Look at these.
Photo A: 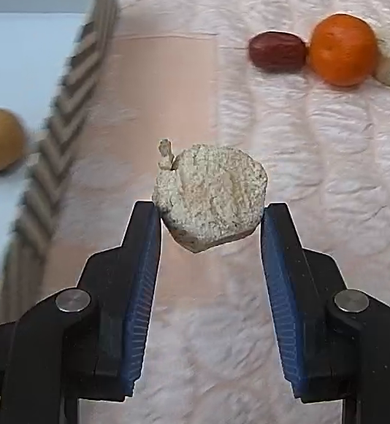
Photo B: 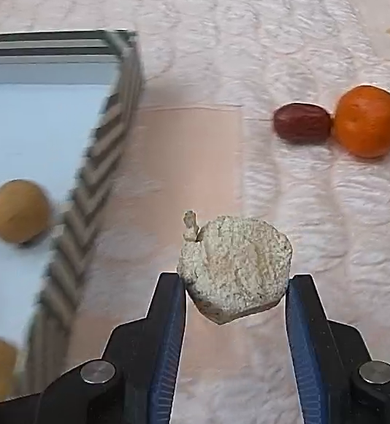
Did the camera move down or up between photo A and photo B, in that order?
up
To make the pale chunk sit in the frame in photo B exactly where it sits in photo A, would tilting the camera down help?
yes
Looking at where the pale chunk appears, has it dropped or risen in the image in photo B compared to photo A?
dropped
